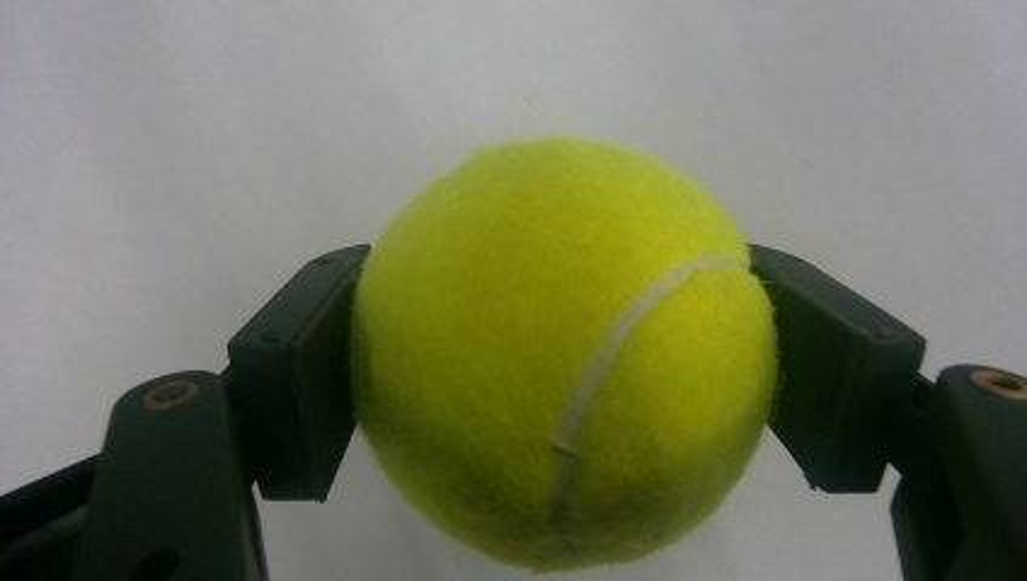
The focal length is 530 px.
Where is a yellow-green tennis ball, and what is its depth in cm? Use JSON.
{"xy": [565, 344], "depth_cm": 6.4}
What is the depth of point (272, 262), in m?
0.159
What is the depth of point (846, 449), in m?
0.074
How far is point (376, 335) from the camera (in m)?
0.076
